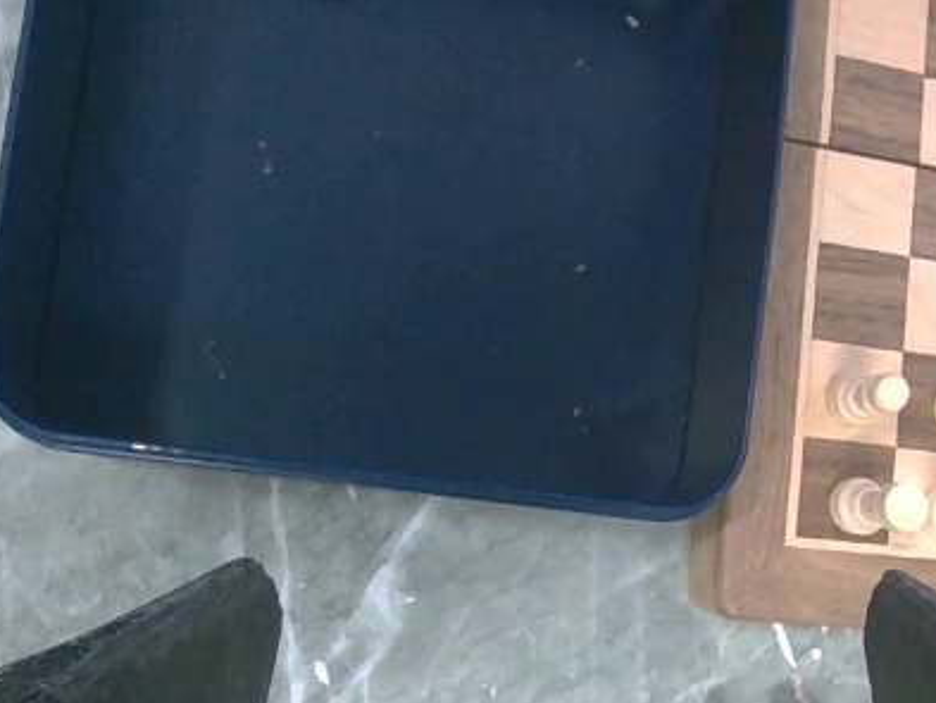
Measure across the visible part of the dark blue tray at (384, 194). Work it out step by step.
Actual size: about 18.8 cm
Edges: (10, 116), (771, 208)
Apparent size = sqrt((771 - 10)^2 + (208 - 116)^2) = 767 px
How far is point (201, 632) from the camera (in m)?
0.122
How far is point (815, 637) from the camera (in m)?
0.334
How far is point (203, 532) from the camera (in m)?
0.288
